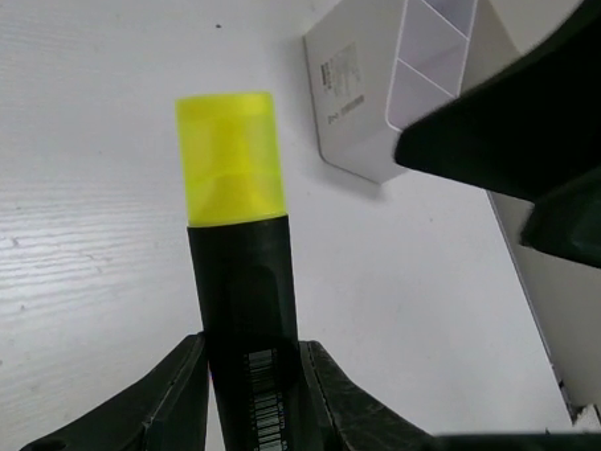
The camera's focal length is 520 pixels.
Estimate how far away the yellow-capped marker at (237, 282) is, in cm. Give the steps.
Physical span ≈ 2.6 cm
Edges: (197, 287), (292, 276)
Span in pixels = sqrt((292 - 197)^2 + (287 - 276)^2) = 96 px
Depth = focal length * physical span / span in pixels = 520 * 2.6 / 96 = 14.1 cm
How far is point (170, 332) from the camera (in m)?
0.307
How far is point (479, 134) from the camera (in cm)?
18.5
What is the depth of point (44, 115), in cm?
29.1
